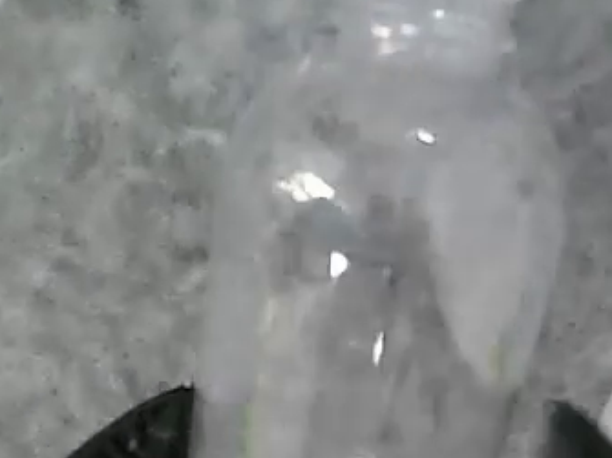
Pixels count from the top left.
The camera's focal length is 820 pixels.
> Can you tell how far point (132, 117) is from the camera? Roughly is fine. Say it as you would aloud.
five inches
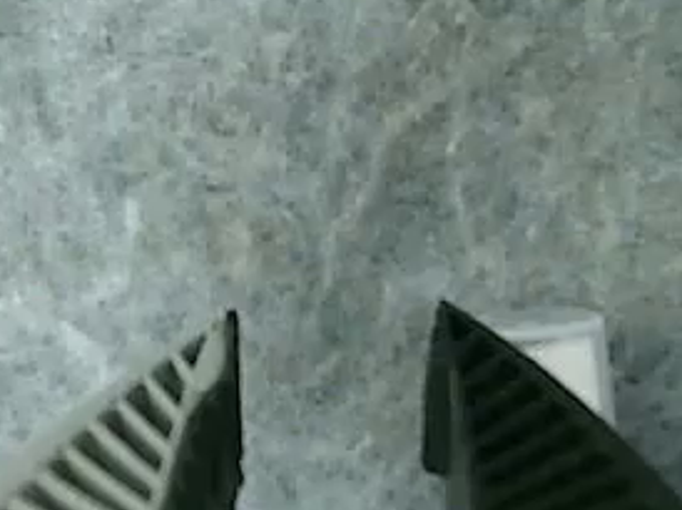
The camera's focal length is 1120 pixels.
> Can you tell how far point (80, 110) is from the camera? Roughly is fine. Say it as you would aloud.
five inches
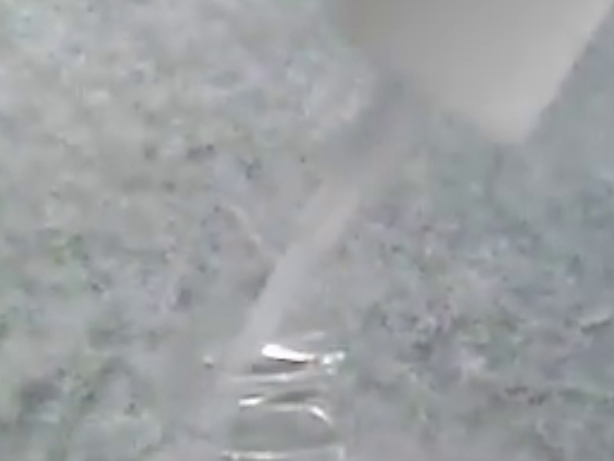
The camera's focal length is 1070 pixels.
> Can you tell how far point (1, 343) is from the camera? Roughly is fine. Say it as you would aloud.
eleven inches
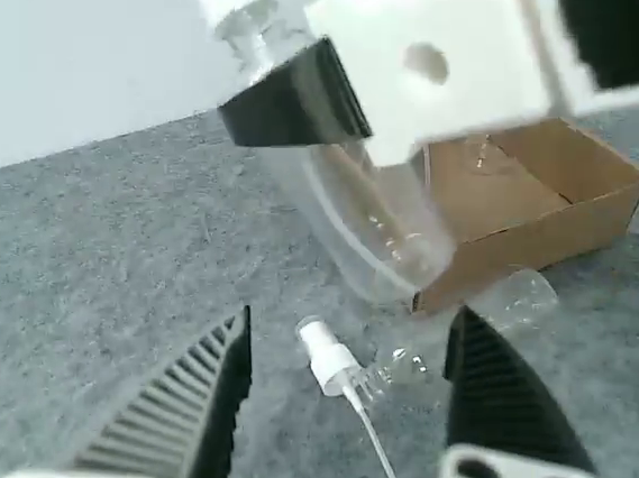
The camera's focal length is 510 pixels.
> Can you tell how far the long tube seen at (371, 428) is from the camera? Roughly is fine. Say it as you would aloud.
nine inches
